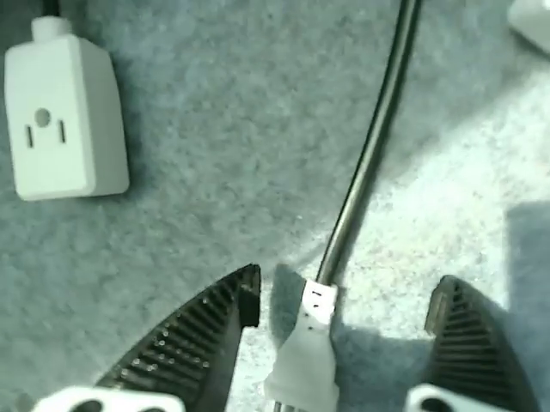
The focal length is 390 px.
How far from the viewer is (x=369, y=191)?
0.117 meters

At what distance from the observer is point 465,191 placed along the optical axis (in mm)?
111

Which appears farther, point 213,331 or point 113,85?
point 113,85

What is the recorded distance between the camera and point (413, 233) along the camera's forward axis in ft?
0.379

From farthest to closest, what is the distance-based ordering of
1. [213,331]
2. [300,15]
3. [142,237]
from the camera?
[142,237] → [300,15] → [213,331]

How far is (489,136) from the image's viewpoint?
108mm

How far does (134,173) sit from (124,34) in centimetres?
4.6

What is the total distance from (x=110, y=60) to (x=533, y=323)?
15.2cm

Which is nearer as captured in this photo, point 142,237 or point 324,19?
point 324,19

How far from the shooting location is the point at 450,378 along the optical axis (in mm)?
81

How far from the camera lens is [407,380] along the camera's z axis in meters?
0.121

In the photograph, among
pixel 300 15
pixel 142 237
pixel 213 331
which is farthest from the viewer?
pixel 142 237

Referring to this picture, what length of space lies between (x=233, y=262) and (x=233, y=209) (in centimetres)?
1.8

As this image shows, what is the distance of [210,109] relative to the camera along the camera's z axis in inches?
4.94

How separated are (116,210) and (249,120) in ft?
0.191

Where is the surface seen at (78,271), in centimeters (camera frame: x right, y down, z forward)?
(-7.6, 2.4, 14.4)

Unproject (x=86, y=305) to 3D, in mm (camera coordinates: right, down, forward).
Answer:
(-74, 37, 145)

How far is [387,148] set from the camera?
0.114 m

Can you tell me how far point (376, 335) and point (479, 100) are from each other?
7.5cm

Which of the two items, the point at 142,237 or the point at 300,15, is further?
the point at 142,237

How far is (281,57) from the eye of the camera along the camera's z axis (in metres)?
0.118

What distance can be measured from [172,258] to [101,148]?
43 mm

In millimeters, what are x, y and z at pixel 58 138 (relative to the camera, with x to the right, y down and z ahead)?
(-67, -20, 116)
